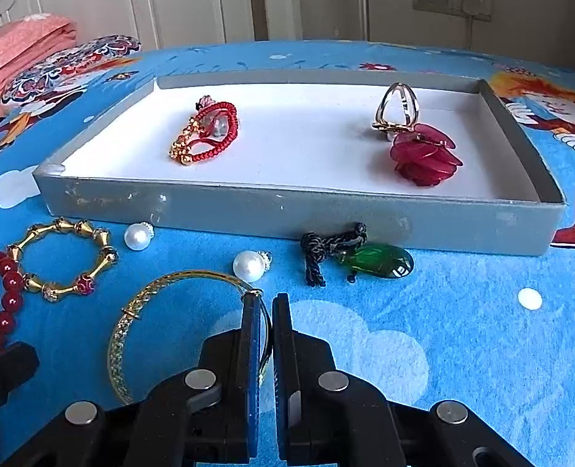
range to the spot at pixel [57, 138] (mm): 317
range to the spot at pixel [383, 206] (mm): 156
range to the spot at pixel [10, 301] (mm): 153
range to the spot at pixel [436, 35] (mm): 698
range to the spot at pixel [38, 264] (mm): 180
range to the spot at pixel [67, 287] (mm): 164
